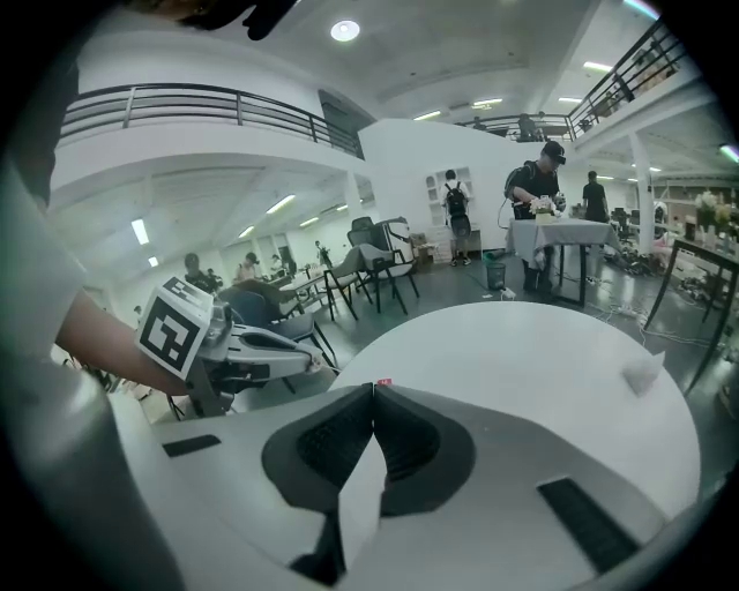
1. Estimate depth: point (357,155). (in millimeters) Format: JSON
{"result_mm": 3943}
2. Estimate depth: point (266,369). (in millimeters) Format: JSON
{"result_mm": 164}
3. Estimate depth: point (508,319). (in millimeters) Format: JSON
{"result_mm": 304}
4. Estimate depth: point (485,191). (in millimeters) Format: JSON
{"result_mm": 2983}
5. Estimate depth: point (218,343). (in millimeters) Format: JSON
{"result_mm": 138}
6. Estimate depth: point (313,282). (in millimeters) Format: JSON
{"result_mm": 2647}
